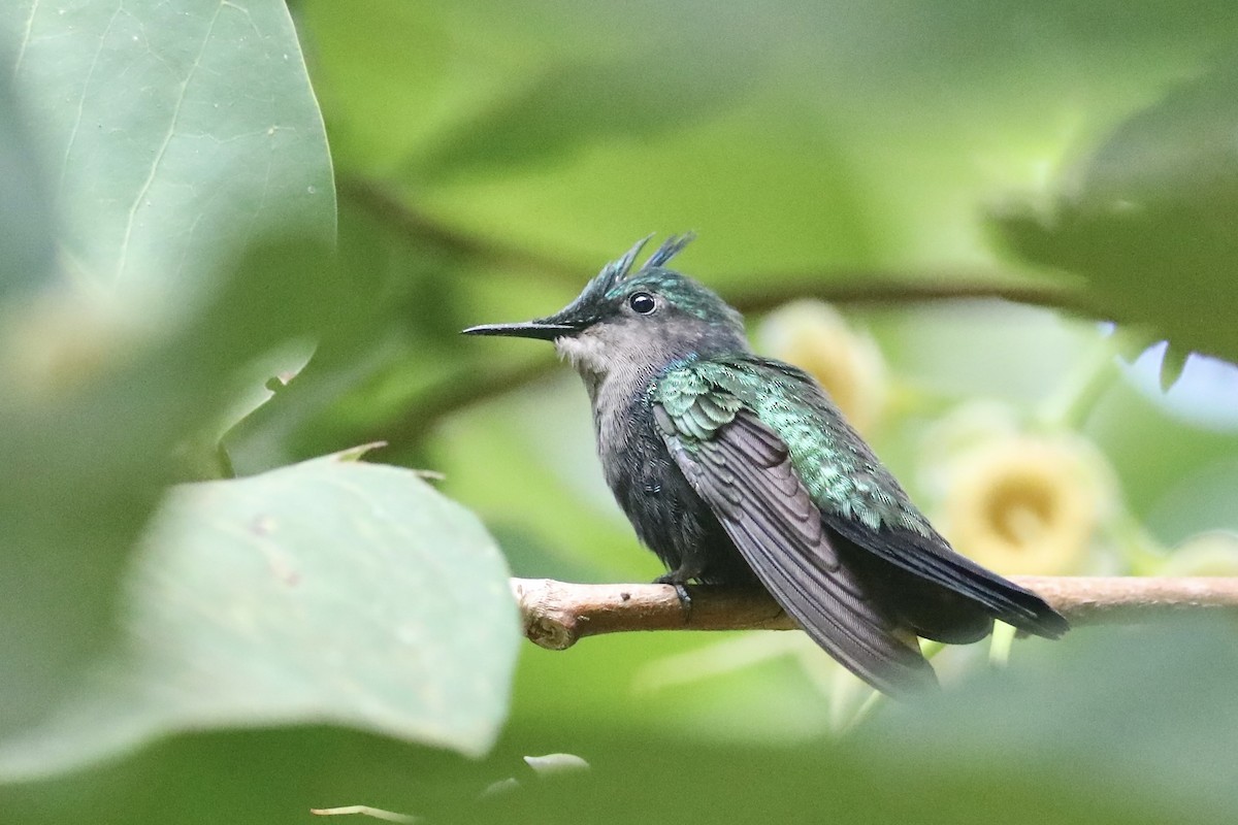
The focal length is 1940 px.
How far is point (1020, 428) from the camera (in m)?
0.24
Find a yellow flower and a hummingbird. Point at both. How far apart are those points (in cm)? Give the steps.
Yellow flower: pixel (1028, 503), depth ≈ 23.3 cm
Hummingbird: pixel (766, 476), depth ≈ 23.5 cm
Offset in the image plane ≈ 3.1 cm
Depth offset = 23.5 - 23.3 = 0.2 cm
Straight-line distance = sqrt(offset in the image plane^2 + depth offset^2) = sqrt(3.1^2 + 0.2^2) = 3.1 cm
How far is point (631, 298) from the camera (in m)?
0.28
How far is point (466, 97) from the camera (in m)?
0.24
